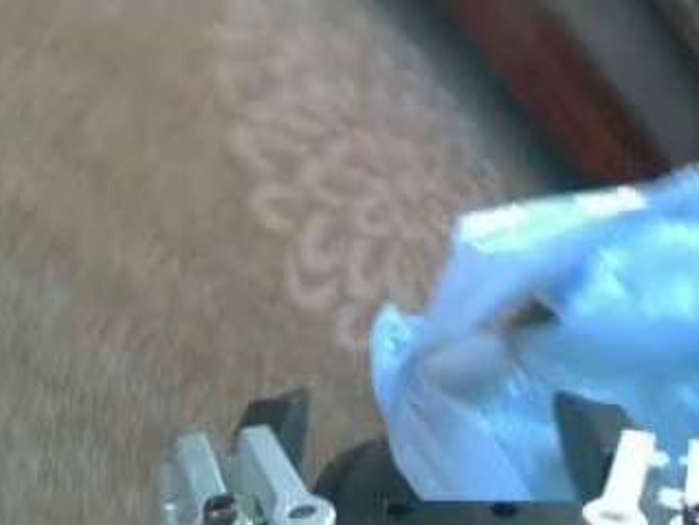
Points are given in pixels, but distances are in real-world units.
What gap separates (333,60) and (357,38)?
0.073m

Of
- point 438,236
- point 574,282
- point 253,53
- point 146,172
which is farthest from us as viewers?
point 438,236

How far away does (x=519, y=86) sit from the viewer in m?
0.808

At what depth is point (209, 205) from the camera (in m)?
0.506

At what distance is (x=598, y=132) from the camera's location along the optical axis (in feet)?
2.709

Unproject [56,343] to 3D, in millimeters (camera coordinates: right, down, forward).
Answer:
(-151, 31, 385)

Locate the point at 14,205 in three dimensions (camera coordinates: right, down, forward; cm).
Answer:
(-18.2, -2.4, 40.2)

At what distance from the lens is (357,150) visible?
672 mm

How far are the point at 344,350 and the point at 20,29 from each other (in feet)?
0.890

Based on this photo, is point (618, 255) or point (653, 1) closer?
point (618, 255)

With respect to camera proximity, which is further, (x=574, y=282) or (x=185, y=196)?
(x=185, y=196)

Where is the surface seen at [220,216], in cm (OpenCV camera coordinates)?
(-8.9, -2.5, 50.9)

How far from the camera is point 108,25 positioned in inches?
20.19

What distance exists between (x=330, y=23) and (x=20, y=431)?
48.5cm

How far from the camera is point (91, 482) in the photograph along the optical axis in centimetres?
36.7

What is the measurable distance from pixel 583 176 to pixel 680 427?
2.128ft

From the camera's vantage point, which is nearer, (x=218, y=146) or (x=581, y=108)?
(x=218, y=146)

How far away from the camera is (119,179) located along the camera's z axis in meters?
0.461

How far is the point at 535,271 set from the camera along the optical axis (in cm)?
25.2

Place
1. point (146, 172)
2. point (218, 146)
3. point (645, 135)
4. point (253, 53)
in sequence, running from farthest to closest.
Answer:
point (645, 135)
point (253, 53)
point (218, 146)
point (146, 172)

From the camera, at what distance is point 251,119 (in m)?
0.578

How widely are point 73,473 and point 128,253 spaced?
113 millimetres

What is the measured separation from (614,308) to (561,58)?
0.585 meters
